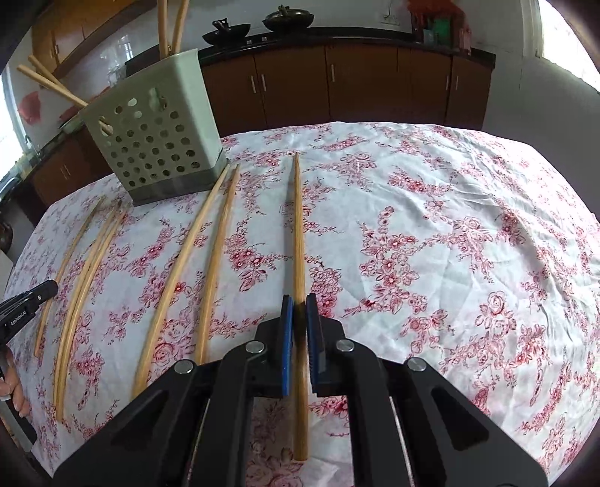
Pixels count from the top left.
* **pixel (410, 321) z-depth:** 117 mm
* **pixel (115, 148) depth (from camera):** 168 mm
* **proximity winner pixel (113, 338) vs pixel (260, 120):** pixel (113, 338)
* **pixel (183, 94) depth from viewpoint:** 144 mm
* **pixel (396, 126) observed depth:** 291 mm
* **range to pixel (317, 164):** 232 mm
